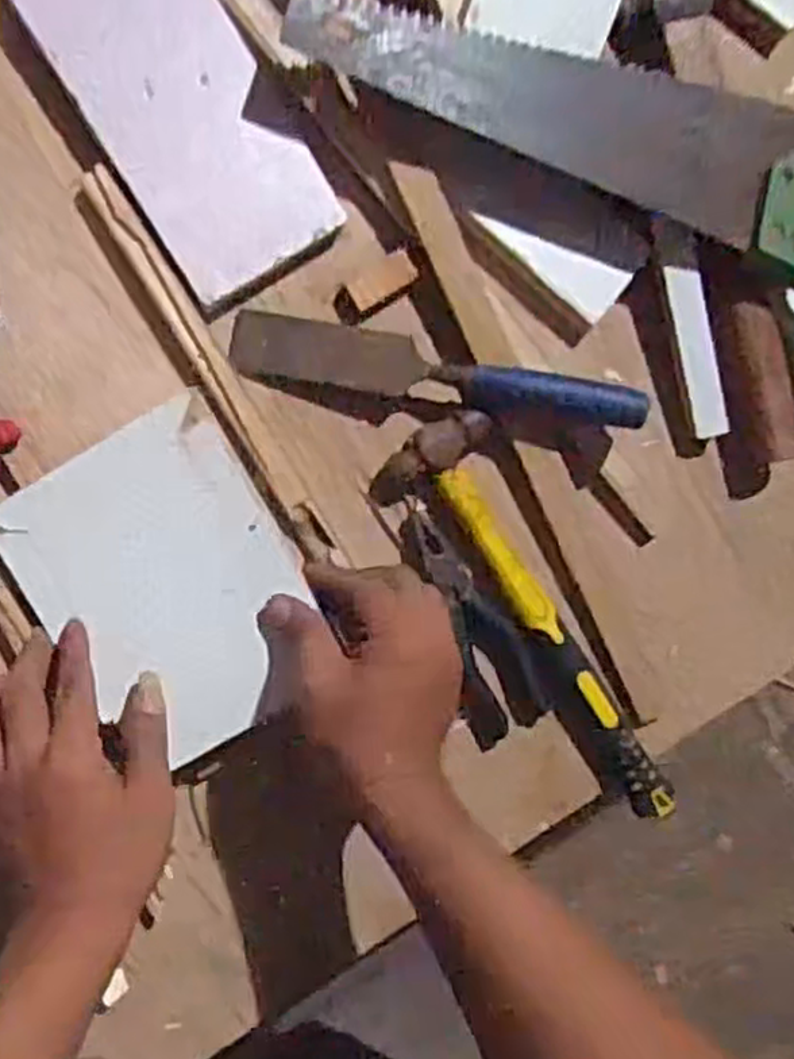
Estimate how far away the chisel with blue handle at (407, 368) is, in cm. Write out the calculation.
Edges: (228, 341), (650, 410)
True span parallel to the image plane: about 25.5 cm
Span in pixels = sqrt((650 - 228)^2 + (410 - 341)^2) = 428 px
Focal length: about 960 px
Distance from the camera = focal length * true span / span in pixels = 960 * 25.5 / 428 = 57.2 cm
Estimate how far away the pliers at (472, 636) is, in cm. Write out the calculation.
Edges: (410, 497), (506, 734)
True span parallel to the image plane: about 16.3 cm
Span in pixels = sqrt((506 - 410)^2 + (734 - 497)^2) = 256 px
Distance from the camera = focal length * true span / span in pixels = 960 * 16.3 / 256 = 61.1 cm
